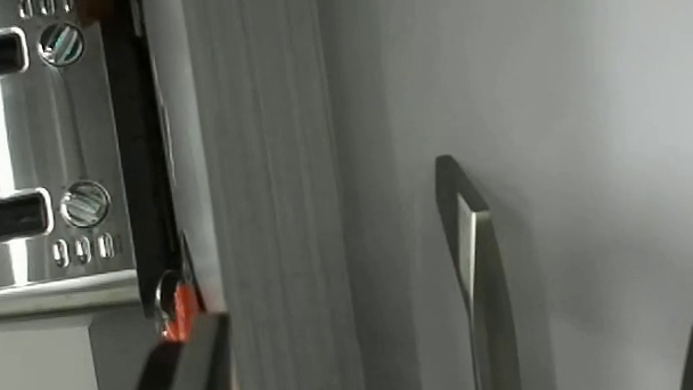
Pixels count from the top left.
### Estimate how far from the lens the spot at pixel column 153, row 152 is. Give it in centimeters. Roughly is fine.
It's 60 centimeters away.

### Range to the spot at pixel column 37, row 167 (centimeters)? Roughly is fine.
Approximately 58 centimeters.

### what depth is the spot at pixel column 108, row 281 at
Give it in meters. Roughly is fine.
Maybe 0.57 meters.

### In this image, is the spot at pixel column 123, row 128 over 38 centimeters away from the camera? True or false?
true

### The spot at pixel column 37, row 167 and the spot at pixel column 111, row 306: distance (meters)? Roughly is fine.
I'd say 0.11 meters.

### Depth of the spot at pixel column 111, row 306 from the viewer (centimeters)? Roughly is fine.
58 centimeters or so.

